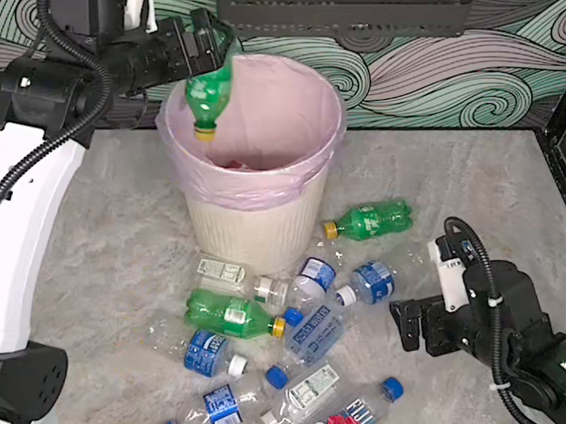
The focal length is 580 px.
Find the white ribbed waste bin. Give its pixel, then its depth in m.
(271, 238), 0.912 m
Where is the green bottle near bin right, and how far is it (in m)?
(391, 217), 1.027 m
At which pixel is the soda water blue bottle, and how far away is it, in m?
(317, 333), 0.881 m
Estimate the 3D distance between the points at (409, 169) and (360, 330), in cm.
38.3
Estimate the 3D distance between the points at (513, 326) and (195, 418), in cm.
44.9
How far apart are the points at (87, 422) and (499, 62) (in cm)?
99.4
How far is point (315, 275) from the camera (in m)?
0.95
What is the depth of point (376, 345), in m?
0.93
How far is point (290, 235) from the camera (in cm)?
92.7
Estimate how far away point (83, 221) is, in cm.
108.7
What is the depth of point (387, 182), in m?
1.15
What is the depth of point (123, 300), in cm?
98.8
